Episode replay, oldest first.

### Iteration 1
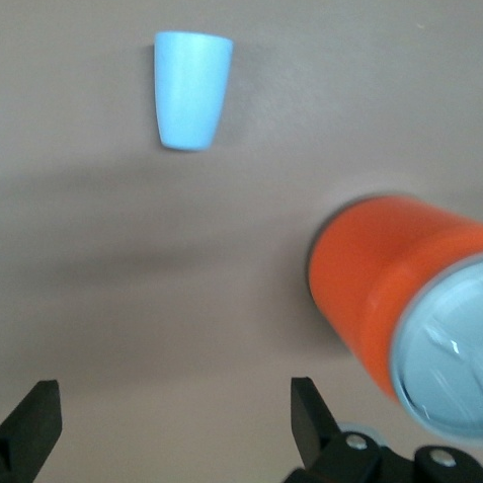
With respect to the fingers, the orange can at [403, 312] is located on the right.

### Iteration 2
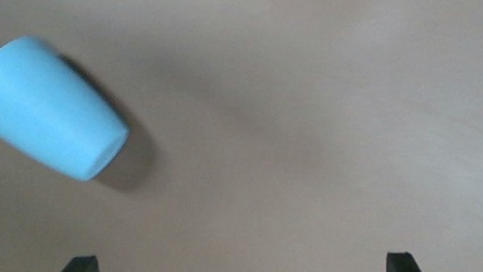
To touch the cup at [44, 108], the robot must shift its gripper 16.1 cm to the left, 1.8 cm up and 20.5 cm forward.

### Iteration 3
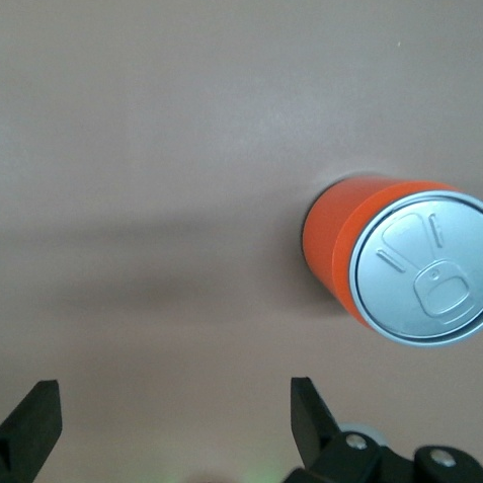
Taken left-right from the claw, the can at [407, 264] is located 22.7 cm to the right.
